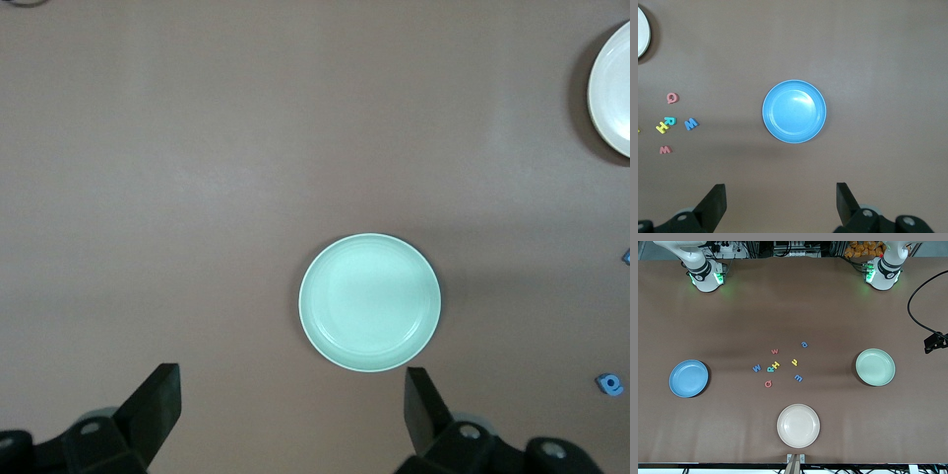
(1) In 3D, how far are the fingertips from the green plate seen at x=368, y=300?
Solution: 40.5 centimeters.
